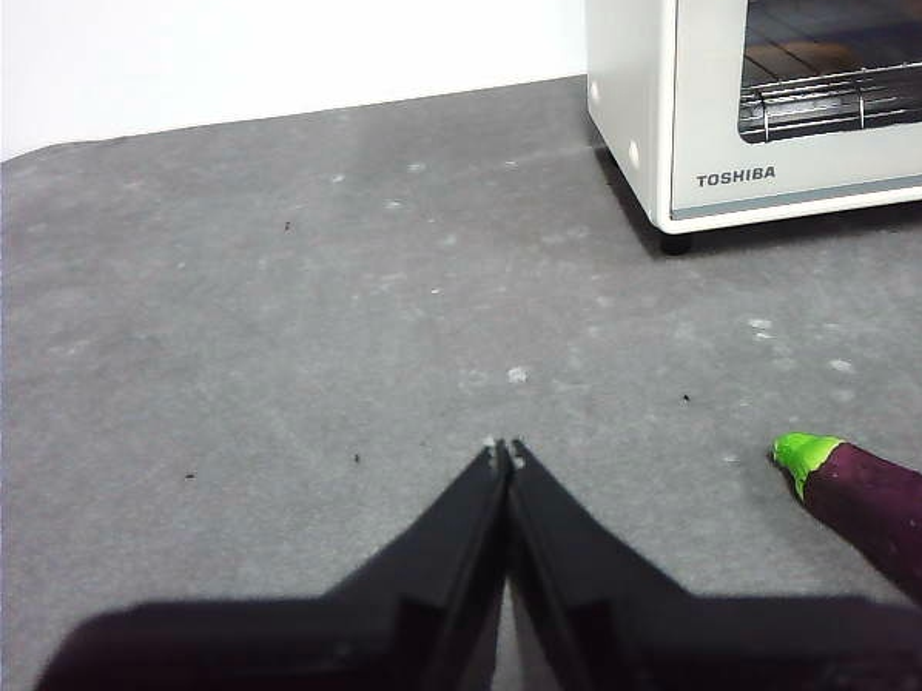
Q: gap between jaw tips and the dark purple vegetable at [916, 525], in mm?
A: 158 millimetres
